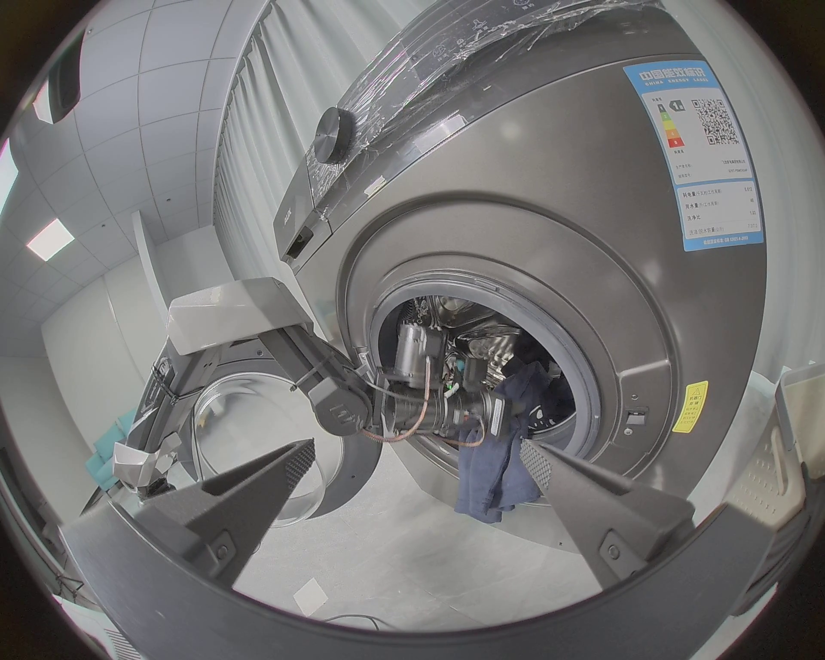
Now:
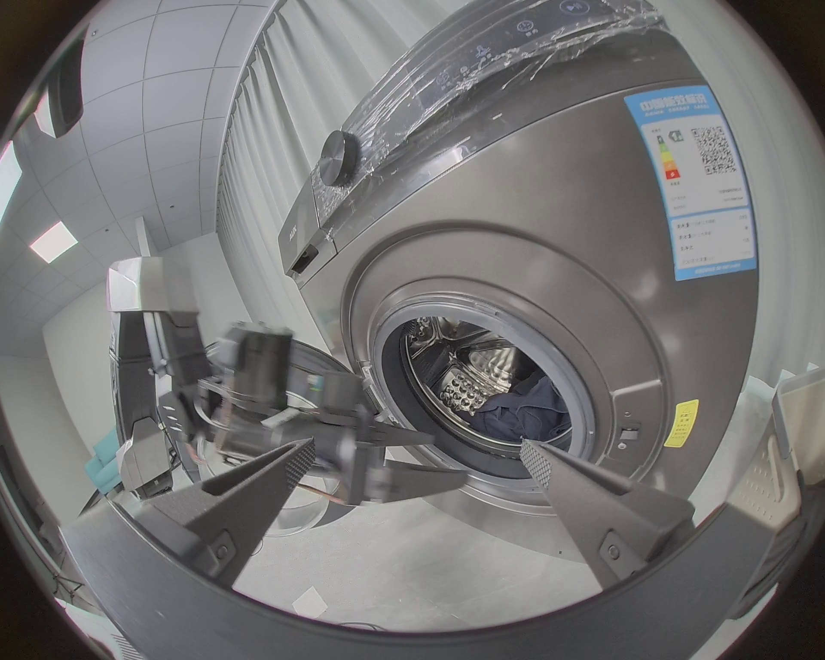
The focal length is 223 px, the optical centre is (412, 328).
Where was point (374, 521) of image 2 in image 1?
[373, 511]
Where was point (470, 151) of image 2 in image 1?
[467, 120]
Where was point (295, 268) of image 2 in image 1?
[290, 253]
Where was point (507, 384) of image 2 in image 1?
[506, 373]
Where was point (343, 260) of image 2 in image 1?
[338, 240]
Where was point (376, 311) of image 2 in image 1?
[372, 293]
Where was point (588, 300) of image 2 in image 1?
[593, 272]
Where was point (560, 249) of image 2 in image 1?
[563, 219]
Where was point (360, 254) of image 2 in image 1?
[355, 233]
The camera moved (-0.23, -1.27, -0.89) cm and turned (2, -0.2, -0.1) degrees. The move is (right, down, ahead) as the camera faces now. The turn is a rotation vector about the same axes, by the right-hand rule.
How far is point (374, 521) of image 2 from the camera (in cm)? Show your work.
Match in image 1: (373, 511)
Lens distortion: too large to triangulate
Depth ≈ 59.0 cm
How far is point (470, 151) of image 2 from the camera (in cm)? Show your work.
Match in image 1: (467, 120)
Lens distortion: too large to triangulate
Depth ≈ 12.6 cm
